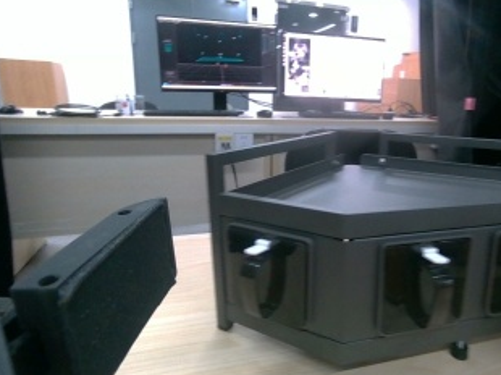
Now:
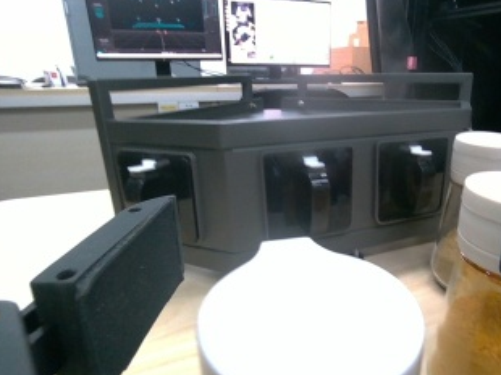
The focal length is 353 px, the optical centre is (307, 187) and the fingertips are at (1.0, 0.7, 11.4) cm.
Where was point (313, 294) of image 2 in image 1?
out of view
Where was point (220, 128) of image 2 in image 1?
[344, 218]
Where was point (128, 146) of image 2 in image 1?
[240, 221]
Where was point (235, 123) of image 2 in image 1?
[358, 213]
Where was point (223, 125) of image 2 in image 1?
[347, 215]
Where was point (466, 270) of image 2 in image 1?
out of view
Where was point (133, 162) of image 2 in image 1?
[248, 242]
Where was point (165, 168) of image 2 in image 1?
[276, 247]
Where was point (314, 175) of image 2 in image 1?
[437, 272]
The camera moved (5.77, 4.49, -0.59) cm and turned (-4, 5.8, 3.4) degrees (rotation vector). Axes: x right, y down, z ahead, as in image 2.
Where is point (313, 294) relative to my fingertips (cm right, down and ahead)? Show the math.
Match in image 1: out of view, so can't triangulate
Depth ≈ 8.6 cm
Right of the camera = (x - centre x) * depth / focal length = (313 - 307) * 8.6 / 353 = 0.1 cm
Down from the camera = (y - centre y) * depth / focal length = (294 - 187) * 8.6 / 353 = 2.6 cm
From the fingertips = (right, down, depth) - fingertips = (0.1, 2.6, 8.6) - (1.0, 0.7, 11.4) = (-0.9, 1.9, -2.8) cm
If I closed now, would that point be between the fingertips? maybe
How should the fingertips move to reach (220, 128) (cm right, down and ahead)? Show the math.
Match in image 1: (344, 218)
Lens distortion: small
Corrected for the turn = (344, 218) rotated by (4, -5.8, -3.4) degrees = (309, 192)
Disparity in x = 309 - 220 = 89 px
Pixels from centre = 309 - 307 = 2 px
Depth = (focal length * move right - pixels from centre * move ahead) / disparity = (353 * 5.77 - 2 * (-0.59)) / 89 = (2036.81 - (-1.18)) / 89 = 2037.99 / 89 = 22.9 cm
Right of the camera = (x - centre x) * depth / focal length = (220 - 307) * 22.9 / 353 = -5.6 cm
Down from the camera = (y - centre y) * depth / focal length = (128 - 187) * 22.9 / 353 = -3.8 cm
From the fingertips = (right, down, depth) - fingertips = (-5.6, -3.8, 22.9) - (1.0, 0.7, 11.4) = (-6.6, -4.5, 11.5) cm
If I closed now, would that point be between the fingertips? no
